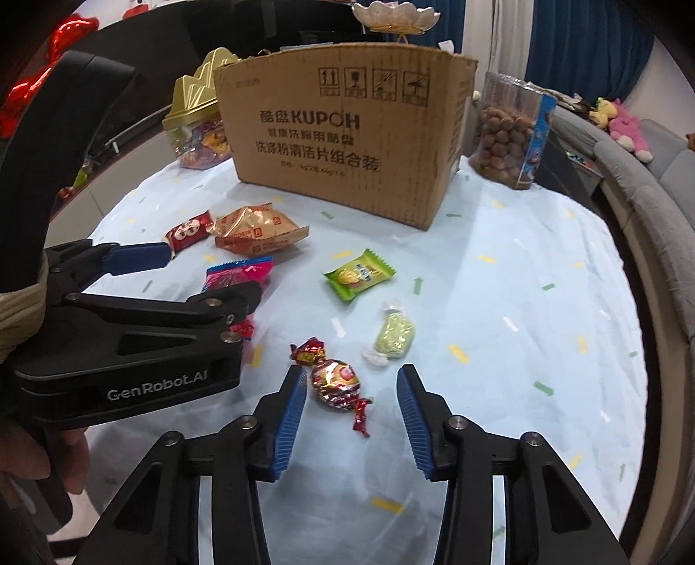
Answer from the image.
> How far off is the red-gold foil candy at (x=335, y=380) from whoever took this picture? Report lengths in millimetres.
around 129 millimetres
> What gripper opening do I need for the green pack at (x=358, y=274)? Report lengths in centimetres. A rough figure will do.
around 2 centimetres
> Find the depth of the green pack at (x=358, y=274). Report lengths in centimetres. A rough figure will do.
around 17 centimetres
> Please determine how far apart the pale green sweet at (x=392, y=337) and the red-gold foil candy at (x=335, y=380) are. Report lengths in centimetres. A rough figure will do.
around 4 centimetres
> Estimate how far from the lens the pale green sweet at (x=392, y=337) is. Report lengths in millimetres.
around 150 millimetres
